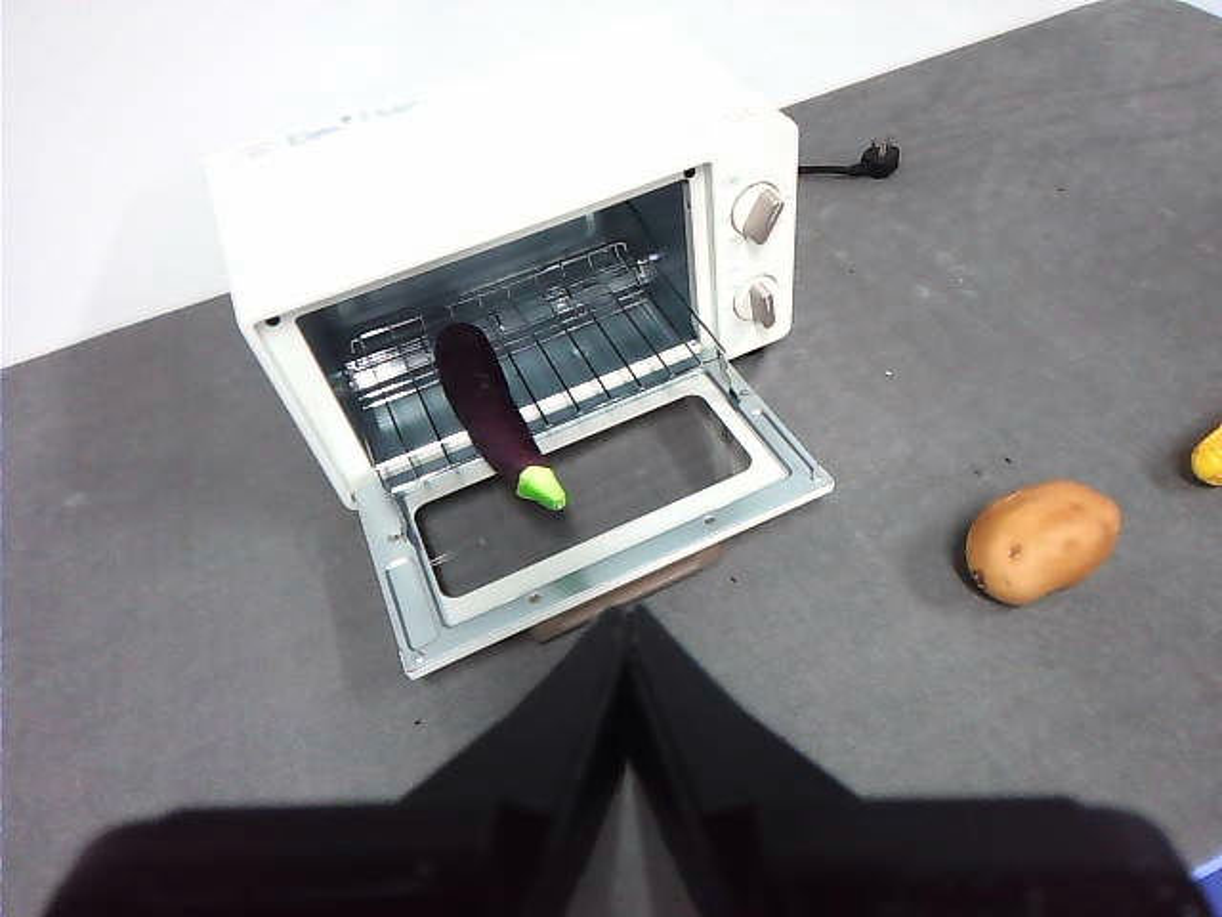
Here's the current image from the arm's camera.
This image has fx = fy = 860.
Prompt: How far is the dark purple oblong toy eggplant seen at (487, 405) away from the dark grey mottled desk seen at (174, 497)? Answer in millimeters. No need to be exact.
Response: 304 millimeters.

Prompt: The dark purple oblong toy eggplant width? Answer in millimeters. No need to be exact.
Response: 33 millimeters.

Prompt: Between the dark grey mottled desk and the dark purple oblong toy eggplant, which is at greater depth?
Response: The dark grey mottled desk.

